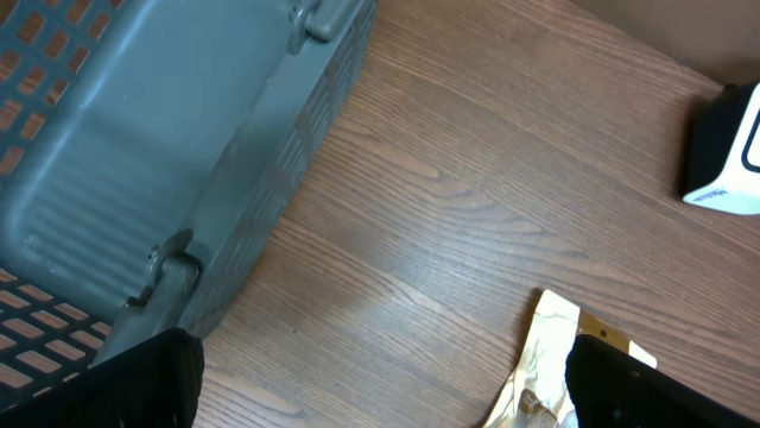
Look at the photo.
> Would the gripper have to move left or right to meet the grey slotted plastic basket at pixel x=141, y=155?
left
> Suppose you drive the end effector forward by 50 centimeters. Would you still come up short of the grey slotted plastic basket at pixel x=141, y=155?
no
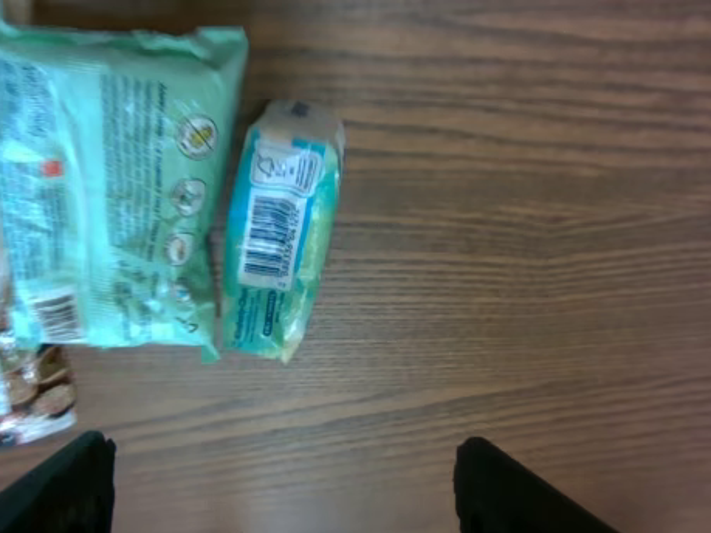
> Would the gripper have to move left or right to meet the larger teal packet at pixel x=107, y=185?
left
> Suppose you drive the end effector forward by 3 centimeters. Would you still come up short of the small teal packet at pixel x=276, y=233?
yes
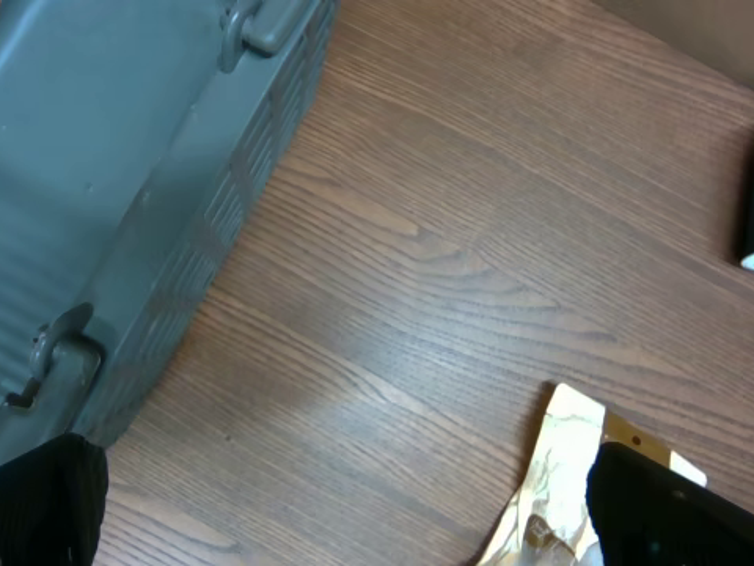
> Would the gripper have to move left or right to meet the grey basket at pixel x=25, y=187?
left
> Suppose you drive the end effector forward by 10 centimeters. Would you still come up short of the grey basket at pixel x=25, y=187?
yes
